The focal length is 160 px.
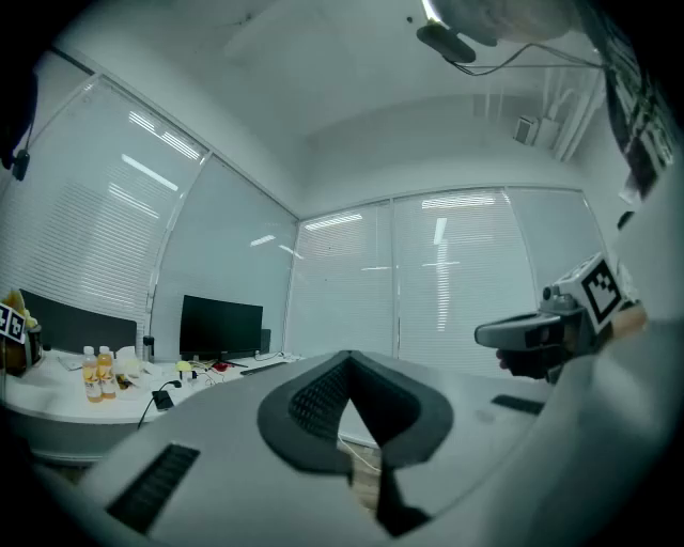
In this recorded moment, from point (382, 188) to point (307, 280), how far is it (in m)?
1.309

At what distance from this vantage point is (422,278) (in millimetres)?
1270

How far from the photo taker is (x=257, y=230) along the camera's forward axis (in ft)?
4.747

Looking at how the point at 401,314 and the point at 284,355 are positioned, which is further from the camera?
the point at 284,355

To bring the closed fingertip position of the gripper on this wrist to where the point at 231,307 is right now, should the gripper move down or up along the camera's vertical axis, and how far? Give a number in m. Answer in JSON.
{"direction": "down", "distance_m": 0.197}

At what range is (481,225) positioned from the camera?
1.139 metres

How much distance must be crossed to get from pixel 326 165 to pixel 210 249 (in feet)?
6.386

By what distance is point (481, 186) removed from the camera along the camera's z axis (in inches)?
45.37

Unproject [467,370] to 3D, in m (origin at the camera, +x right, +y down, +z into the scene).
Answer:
(0.953, 0.752, 0.951)

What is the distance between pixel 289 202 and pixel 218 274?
1222 mm

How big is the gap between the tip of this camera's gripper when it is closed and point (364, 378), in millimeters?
26

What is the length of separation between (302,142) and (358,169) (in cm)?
113.1

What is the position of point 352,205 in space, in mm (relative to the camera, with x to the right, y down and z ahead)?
(94, -752, 1722)

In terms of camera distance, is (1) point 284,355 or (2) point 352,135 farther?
(2) point 352,135

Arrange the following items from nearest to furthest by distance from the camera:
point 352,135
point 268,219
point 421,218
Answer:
point 421,218, point 268,219, point 352,135

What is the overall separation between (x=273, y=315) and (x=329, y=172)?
6.526 feet

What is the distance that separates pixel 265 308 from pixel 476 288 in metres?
1.889

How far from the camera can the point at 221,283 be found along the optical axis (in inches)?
43.75

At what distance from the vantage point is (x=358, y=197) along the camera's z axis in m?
1.737

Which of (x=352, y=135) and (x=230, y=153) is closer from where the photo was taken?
(x=230, y=153)

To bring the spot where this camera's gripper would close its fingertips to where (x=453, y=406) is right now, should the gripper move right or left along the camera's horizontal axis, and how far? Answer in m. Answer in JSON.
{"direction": "right", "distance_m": 0.034}

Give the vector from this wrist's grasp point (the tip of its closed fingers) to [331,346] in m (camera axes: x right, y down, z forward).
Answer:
(-0.119, 0.640, 1.320)

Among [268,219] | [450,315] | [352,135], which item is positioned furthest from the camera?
[352,135]

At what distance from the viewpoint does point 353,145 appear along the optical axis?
1997 mm

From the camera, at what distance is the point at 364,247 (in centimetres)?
155.0

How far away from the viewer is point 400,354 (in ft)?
3.918

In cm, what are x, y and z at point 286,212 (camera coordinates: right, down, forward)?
(-69.1, -74.2, 183.7)
